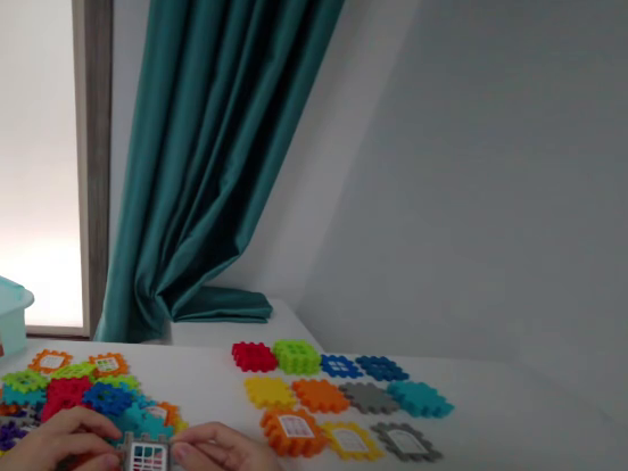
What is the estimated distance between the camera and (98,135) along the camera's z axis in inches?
32.67

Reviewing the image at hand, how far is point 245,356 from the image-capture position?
51.9 cm

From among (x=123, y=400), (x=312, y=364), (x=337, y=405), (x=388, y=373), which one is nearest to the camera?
(x=123, y=400)

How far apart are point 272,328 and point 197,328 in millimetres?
214

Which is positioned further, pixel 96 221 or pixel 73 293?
pixel 73 293

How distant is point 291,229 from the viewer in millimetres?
1259

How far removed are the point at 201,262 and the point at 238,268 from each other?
28.5 centimetres

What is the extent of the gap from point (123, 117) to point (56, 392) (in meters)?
0.868

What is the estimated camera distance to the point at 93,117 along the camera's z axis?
803 mm

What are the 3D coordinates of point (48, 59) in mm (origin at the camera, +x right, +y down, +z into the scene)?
(-718, -721, 886)

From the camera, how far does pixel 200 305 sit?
3.571ft

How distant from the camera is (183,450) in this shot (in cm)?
26.7

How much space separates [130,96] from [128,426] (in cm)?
93.4

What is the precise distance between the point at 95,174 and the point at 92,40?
404mm

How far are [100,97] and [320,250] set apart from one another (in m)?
0.881

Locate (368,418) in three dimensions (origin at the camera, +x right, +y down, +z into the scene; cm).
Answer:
(6.3, 29.8, 50.9)

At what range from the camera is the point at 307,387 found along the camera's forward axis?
1.693 ft

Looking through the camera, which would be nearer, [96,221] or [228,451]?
[228,451]

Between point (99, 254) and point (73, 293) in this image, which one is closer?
point (99, 254)

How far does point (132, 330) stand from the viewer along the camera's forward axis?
1096mm

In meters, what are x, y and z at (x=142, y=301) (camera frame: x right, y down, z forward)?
(-0.495, 0.283, 1.052)

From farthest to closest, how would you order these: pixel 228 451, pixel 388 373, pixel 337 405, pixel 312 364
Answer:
pixel 388 373 > pixel 312 364 > pixel 337 405 > pixel 228 451

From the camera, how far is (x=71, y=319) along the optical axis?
1289 mm
